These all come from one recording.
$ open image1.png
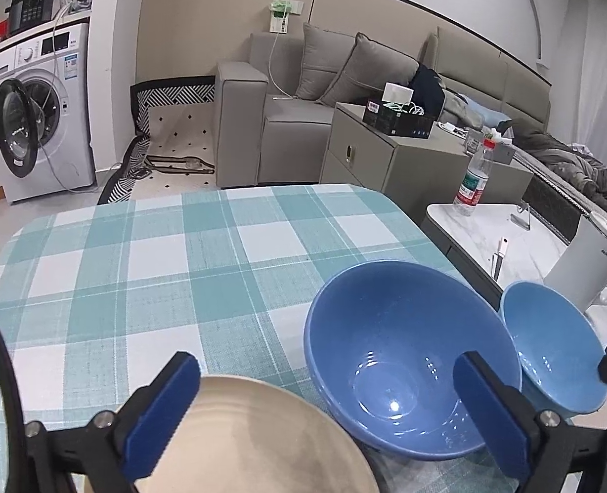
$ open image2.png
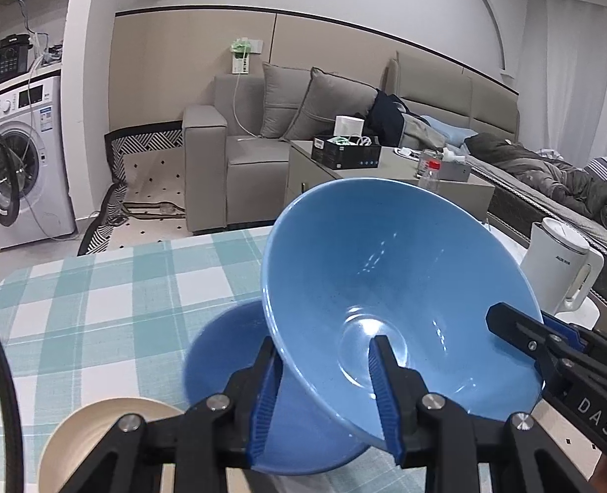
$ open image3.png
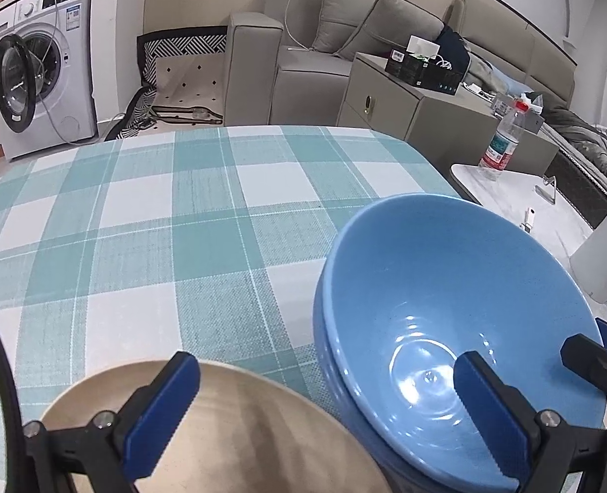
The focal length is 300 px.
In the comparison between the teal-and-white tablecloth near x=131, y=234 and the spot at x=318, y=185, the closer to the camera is the teal-and-white tablecloth near x=131, y=234.
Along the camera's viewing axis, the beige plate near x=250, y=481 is 12.5 centimeters out.
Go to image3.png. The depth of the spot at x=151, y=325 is 19.1 centimeters.
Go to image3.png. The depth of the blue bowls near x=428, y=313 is 18.9 centimeters.
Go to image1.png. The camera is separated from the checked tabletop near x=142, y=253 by 34.7 centimeters.
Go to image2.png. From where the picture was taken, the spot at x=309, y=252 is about 17.3 centimeters away.
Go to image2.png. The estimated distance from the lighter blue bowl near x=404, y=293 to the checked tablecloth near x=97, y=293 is 43.3 centimeters.
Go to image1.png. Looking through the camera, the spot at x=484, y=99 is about 202.4 centimeters away.
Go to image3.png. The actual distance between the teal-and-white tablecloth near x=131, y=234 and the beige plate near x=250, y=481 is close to 22.2 centimeters.
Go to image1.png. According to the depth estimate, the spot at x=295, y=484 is 16.7 centimeters from the camera.
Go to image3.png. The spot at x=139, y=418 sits 6.5 centimeters from the camera.
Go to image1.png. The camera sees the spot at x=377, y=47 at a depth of 122.9 centimeters.
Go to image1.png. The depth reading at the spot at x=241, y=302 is 31.4 centimeters.
